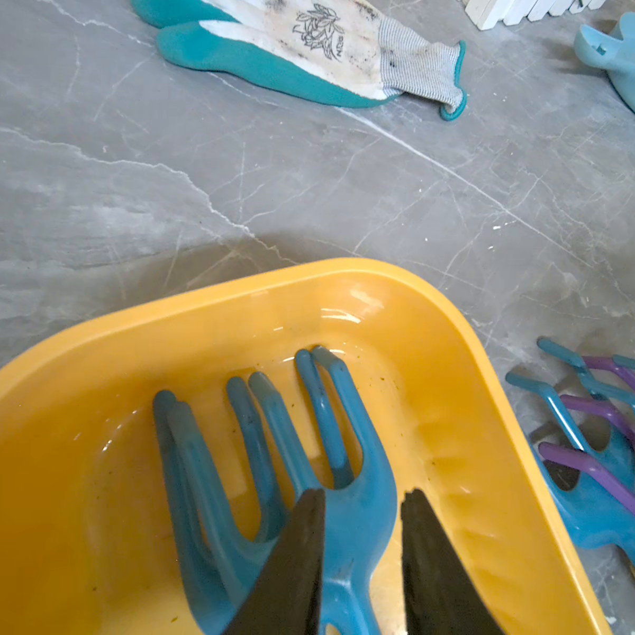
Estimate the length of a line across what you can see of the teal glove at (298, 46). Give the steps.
True size ≈ 20.3 cm
Endpoints: (160, 29), (460, 67)
Apparent size = √((460 - 160)² + (67 - 29)²) = 302 px
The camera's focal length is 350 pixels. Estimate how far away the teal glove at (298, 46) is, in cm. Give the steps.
Depth = focal length × true size / apparent size = 350 × 20.3 / 302 = 23.5 cm
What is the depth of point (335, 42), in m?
0.239
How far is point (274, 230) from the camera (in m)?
0.201
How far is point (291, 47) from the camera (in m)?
0.227
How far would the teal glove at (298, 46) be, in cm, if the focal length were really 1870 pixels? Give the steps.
Depth = focal length × true size / apparent size = 1870 × 20.3 / 302 = 125.7 cm
